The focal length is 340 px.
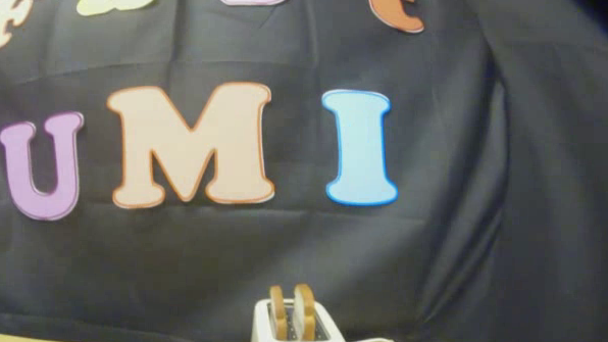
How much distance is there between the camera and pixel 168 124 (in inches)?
27.85

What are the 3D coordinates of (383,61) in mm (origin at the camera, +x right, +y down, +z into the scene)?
(245, -362, 879)

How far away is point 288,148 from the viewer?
76.1 cm

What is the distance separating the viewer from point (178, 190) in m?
0.690

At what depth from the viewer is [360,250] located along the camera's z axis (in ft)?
2.402

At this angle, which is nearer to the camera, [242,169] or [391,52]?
[242,169]

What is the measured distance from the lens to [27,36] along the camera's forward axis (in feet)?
2.072

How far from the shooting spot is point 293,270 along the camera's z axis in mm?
712

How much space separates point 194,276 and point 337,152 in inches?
18.44

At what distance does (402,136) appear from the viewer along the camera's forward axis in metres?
0.818

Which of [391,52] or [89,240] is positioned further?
[391,52]

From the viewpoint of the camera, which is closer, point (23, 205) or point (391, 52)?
point (23, 205)

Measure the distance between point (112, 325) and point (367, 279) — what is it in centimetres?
63.9

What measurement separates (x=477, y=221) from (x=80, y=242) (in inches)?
39.78

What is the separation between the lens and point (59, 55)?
2.165ft

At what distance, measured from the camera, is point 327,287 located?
70.5cm

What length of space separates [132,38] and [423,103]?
2.559 ft

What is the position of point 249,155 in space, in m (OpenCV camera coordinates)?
(-0.120, -0.040, 0.738)

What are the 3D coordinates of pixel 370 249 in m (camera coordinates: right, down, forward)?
(0.161, 0.194, 0.735)

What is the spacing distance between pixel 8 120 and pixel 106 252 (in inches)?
19.77

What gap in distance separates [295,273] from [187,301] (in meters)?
0.265
